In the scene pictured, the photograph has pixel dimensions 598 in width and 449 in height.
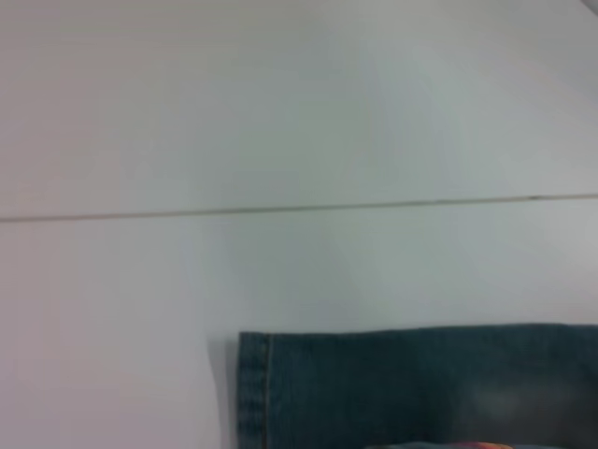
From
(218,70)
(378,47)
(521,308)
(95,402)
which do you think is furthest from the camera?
(378,47)

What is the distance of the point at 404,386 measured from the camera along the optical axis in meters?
0.334

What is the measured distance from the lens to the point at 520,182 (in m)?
0.536

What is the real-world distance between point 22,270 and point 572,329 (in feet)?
1.189

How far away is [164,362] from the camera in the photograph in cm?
30.3

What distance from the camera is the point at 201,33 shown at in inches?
20.65

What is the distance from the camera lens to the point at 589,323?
1.427 ft

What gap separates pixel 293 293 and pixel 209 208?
0.083 meters

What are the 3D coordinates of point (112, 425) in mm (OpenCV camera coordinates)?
(-86, 94, 274)

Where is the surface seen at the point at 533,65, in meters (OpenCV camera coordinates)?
(0.306, -0.206, 0.729)

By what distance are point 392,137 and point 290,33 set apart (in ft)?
0.527

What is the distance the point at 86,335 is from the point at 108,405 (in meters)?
0.041

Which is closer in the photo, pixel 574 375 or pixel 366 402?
pixel 366 402

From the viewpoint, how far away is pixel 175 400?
29.1 cm

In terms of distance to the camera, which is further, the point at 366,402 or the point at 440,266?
the point at 440,266

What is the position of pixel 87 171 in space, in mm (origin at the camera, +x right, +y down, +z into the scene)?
(-133, -36, 372)

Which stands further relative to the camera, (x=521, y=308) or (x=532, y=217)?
(x=532, y=217)

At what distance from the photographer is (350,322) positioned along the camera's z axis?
0.361 meters

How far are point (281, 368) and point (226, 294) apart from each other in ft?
0.191

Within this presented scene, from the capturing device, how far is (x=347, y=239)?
41.0 centimetres

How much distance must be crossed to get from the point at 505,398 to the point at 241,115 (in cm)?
28.4

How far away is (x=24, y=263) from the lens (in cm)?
31.5

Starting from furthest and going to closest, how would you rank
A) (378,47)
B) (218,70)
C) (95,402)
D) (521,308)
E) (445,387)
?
1. (378,47)
2. (218,70)
3. (521,308)
4. (445,387)
5. (95,402)
